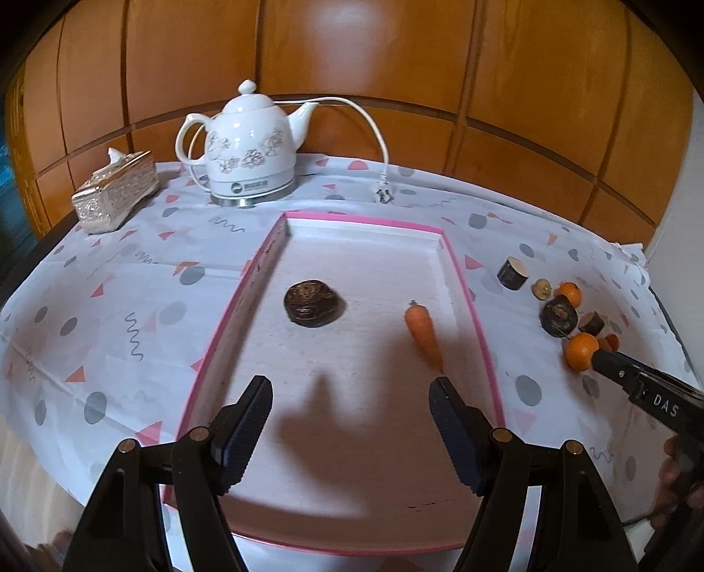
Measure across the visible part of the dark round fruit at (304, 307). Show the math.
Physical size ≈ 4.3 cm
Edges: (287, 316), (336, 292)
Size in pixels = √((336 - 287)² + (316 - 292)²) = 55 px
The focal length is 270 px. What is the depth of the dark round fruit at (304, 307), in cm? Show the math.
Distance = focal length × physical size / size in pixels = 270 × 4.3 / 55 = 21.1 cm
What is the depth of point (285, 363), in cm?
19.0
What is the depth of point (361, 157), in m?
0.47
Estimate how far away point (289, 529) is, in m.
0.11
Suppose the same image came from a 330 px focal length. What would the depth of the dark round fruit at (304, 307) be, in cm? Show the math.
Distance = focal length × physical size / size in pixels = 330 × 4.3 / 55 = 25.8 cm
